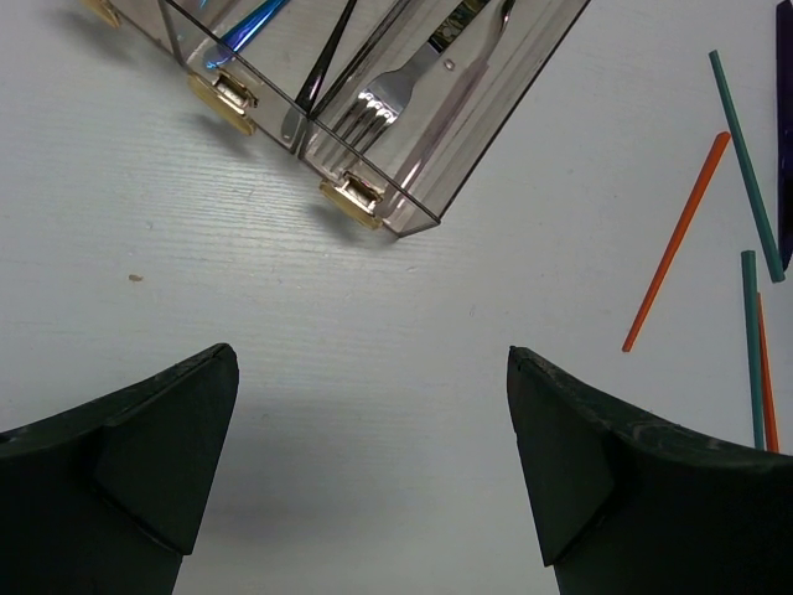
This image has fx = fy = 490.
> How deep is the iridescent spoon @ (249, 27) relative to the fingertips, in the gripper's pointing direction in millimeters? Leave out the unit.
213
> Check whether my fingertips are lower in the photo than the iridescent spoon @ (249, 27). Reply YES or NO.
YES
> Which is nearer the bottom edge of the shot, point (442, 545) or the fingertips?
point (442, 545)
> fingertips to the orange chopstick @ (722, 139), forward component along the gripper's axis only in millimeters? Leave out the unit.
249
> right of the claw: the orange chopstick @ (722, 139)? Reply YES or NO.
YES
